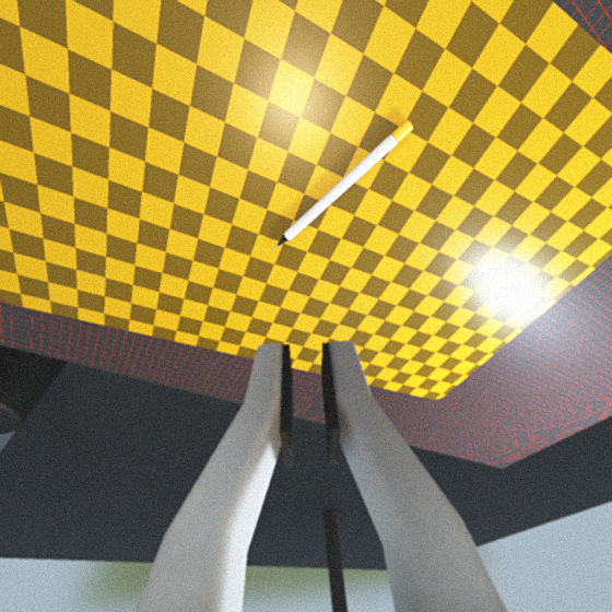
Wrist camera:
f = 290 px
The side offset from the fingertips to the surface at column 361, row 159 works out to 4.8cm right.
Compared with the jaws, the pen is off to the right.
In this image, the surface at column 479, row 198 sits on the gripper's right.
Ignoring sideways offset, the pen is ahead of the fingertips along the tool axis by 16.6cm.
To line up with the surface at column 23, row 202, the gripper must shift left.
